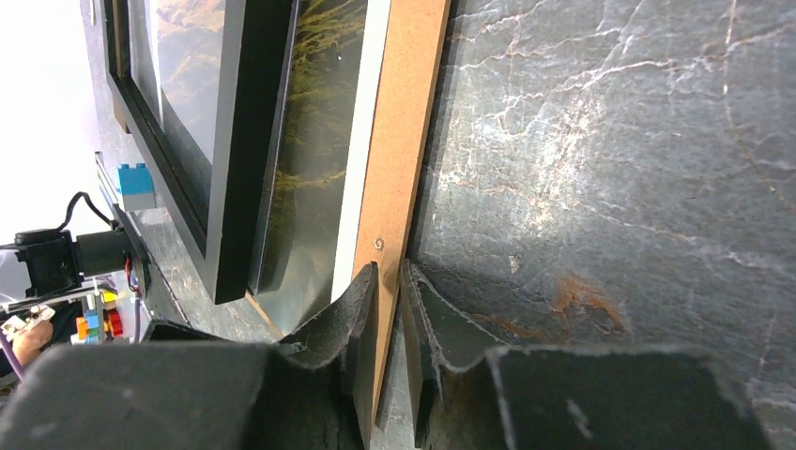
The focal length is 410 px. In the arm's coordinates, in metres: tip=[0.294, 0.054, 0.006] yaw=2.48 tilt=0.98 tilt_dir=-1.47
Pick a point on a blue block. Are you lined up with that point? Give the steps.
Blue block: pixel (133, 175)
Where the gripper would land if lowered vertically: (403, 268)
Error right in the image: about -0.426 m
Error up in the image: about -0.001 m
Image right, in the arm's axes = (cos(yaw), sin(yaw)) = (cos(2.48), sin(2.48)) = (-0.789, 0.614)
Image up, in the arm's axes = (-sin(yaw), cos(yaw)) = (-0.614, -0.789)
Move = error right * image right + error up * image up = -0.426 * (-0.789, 0.614) + (-0.001) * (-0.614, -0.789) = (0.337, -0.261) m
Goal = tip + move = (0.294, 0.054) + (0.337, -0.261) = (0.631, -0.207) m
Length of the move = sqrt(0.337^2 + (-0.261)^2) = 0.426 m
Lined up (within 0.02 m)? 0.426 >= 0.02, so no
